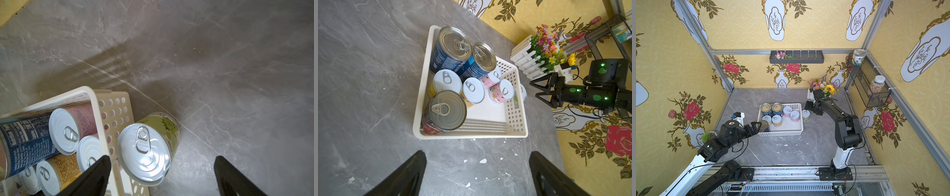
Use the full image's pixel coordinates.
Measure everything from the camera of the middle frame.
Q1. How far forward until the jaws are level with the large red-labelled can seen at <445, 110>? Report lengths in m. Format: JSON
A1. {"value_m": 0.108}

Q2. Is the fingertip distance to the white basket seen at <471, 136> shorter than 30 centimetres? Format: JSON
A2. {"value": true}

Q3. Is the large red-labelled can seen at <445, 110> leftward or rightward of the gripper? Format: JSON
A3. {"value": "left"}

